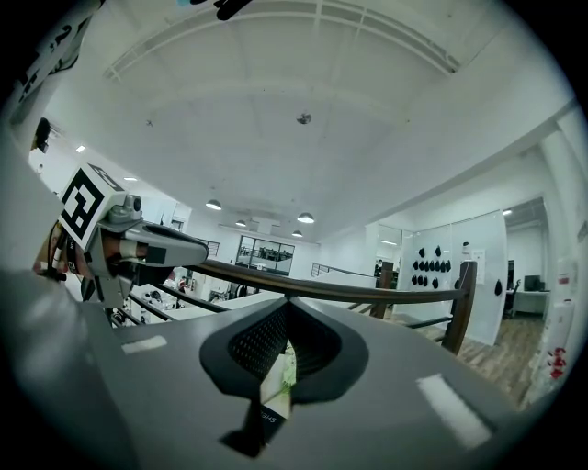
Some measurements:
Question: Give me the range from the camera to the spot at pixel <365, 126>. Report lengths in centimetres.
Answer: 200.6

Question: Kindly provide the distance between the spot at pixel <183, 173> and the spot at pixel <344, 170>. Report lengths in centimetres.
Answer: 508.0

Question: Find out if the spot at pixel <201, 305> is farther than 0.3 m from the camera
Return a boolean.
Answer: True

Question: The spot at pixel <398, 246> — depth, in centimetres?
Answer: 340.1

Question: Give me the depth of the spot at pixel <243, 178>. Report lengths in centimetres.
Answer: 414.9

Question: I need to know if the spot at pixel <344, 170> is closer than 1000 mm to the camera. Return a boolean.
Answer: False

